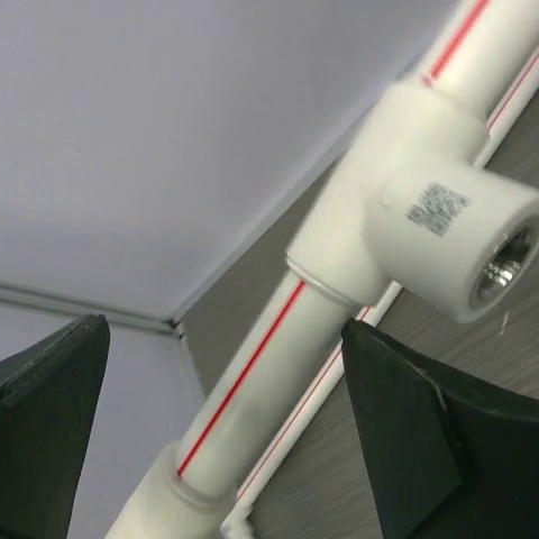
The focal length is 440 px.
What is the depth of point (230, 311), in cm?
73.1
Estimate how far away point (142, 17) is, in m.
0.466
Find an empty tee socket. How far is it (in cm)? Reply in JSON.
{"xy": [436, 225], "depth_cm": 10.6}
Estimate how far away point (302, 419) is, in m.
0.556
